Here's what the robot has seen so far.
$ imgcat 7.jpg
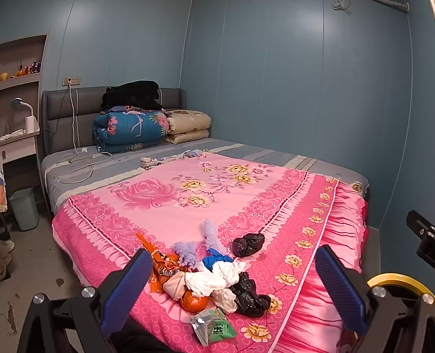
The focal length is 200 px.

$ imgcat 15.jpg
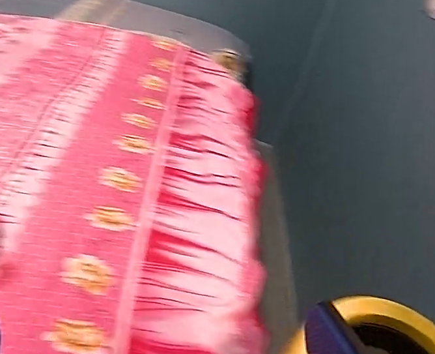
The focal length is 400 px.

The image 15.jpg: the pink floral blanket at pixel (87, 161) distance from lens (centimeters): 54
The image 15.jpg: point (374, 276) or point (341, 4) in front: point (374, 276)
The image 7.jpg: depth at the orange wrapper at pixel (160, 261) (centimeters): 40
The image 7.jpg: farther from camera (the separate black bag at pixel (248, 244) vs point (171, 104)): point (171, 104)
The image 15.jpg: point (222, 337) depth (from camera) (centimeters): 38
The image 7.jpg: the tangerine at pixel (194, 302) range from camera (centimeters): 33
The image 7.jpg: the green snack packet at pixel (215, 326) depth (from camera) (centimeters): 28
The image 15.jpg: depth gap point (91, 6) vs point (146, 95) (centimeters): 55
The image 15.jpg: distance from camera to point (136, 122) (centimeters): 67
